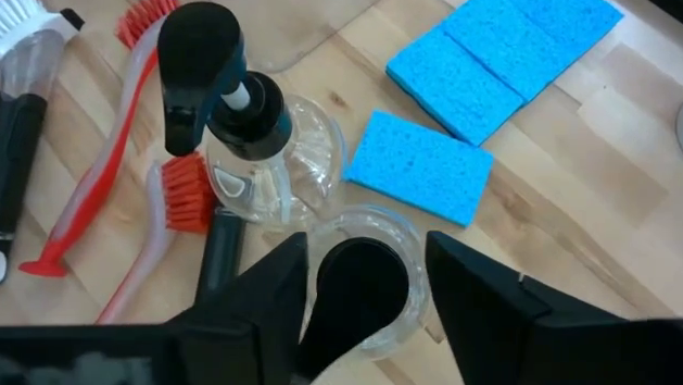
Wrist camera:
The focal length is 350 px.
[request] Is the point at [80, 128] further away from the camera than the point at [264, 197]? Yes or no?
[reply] yes
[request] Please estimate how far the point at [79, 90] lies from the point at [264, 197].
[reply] 0.279 m
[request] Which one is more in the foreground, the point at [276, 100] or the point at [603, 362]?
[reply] the point at [603, 362]
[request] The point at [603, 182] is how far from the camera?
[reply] 0.290 m
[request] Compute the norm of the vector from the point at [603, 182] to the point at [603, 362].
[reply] 0.307 m
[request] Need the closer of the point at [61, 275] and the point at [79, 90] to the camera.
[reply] the point at [61, 275]
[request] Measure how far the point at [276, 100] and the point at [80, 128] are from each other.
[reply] 0.282 m
